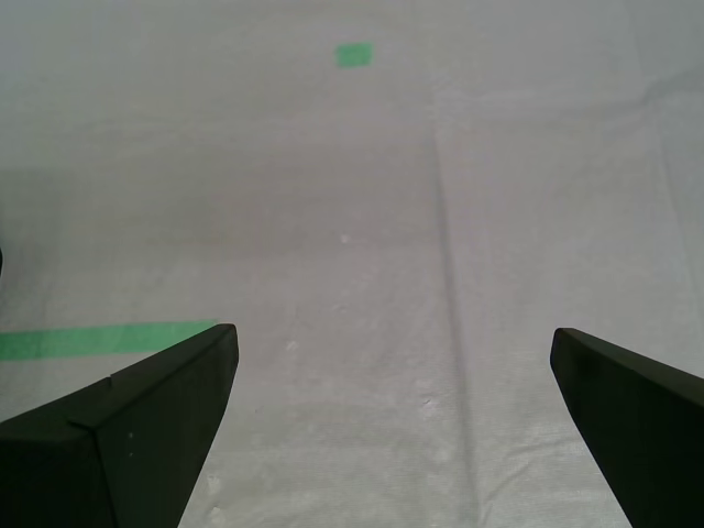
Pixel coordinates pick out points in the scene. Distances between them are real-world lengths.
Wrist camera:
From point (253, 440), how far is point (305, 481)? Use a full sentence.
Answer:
Point (253, 440) and point (305, 481) are 4.1cm apart.
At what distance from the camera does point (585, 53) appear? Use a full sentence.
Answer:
Along the camera's viewing axis, point (585, 53) is 33.7cm out.
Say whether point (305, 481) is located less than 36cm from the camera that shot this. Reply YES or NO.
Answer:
YES.
